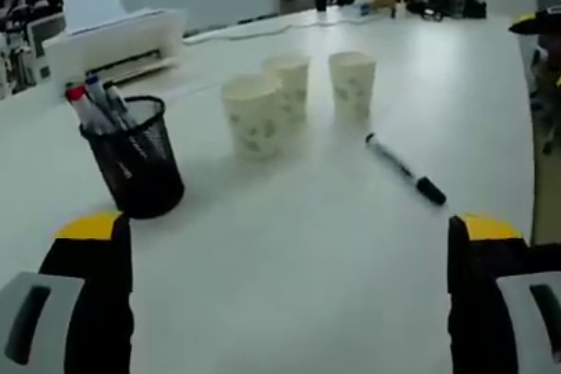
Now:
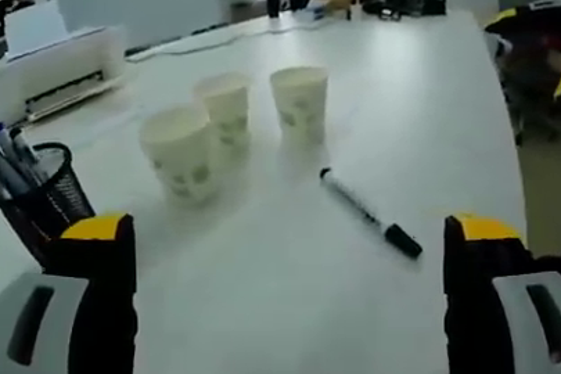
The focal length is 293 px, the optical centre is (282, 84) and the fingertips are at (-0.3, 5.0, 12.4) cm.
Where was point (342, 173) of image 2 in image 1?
[385, 138]
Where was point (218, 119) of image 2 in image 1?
[282, 89]
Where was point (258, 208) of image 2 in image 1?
[314, 162]
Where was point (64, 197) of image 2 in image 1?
[149, 142]
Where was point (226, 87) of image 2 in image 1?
[287, 64]
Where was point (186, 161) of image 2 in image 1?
[261, 116]
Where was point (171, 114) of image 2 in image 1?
[245, 78]
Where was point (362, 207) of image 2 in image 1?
[399, 162]
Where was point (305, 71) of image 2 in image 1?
[357, 55]
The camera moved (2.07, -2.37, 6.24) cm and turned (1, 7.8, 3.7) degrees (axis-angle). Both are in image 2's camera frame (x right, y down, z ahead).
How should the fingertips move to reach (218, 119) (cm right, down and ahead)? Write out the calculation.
In image 1: (282, 89)
Lens distortion: too large to triangulate
Depth ≈ 33.0 cm
Right of the camera ≈ -7.4 cm
Down from the camera ≈ 4.1 cm
Offset = (right, down, depth) - fingertips = (-7.4, 4.1, 33.0) - (-0.3, 5.0, 12.4) = (-7.1, -0.9, 20.6) cm
Between the fingers? no
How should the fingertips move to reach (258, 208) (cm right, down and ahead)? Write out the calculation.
In image 1: (314, 162)
Lens distortion: too large to triangulate
Depth ≈ 25.8 cm
Right of the camera ≈ -2.3 cm
Down from the camera ≈ 11.7 cm
Offset = (right, down, depth) - fingertips = (-2.3, 11.7, 25.8) - (-0.3, 5.0, 12.4) = (-2.0, 6.7, 13.4) cm
Between the fingers? no
